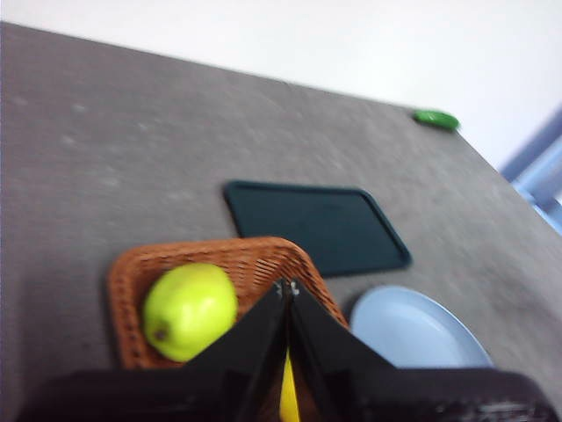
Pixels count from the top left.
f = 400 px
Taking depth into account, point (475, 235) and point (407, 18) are 20 in apart.
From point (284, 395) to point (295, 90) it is 28 in.
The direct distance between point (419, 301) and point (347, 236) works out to 5 in.
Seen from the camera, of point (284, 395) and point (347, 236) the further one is point (347, 236).
